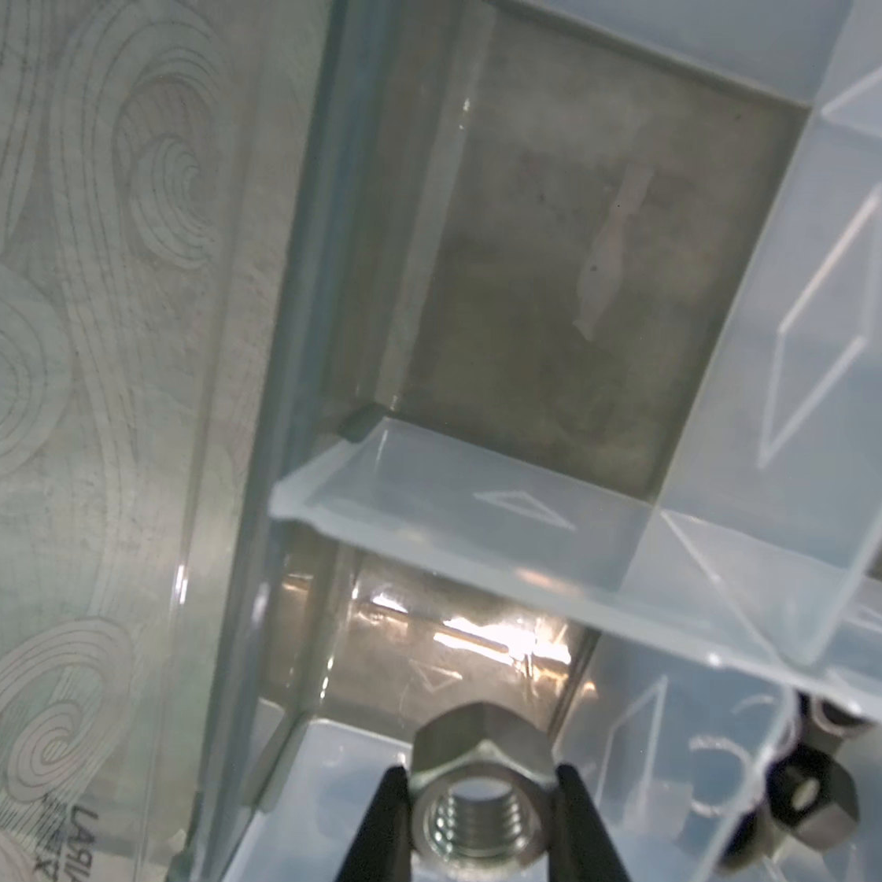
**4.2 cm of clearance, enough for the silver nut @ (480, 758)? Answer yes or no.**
Yes.

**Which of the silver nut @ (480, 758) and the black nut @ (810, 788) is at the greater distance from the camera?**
The black nut.

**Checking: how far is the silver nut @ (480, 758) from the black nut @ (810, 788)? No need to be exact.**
8 cm.

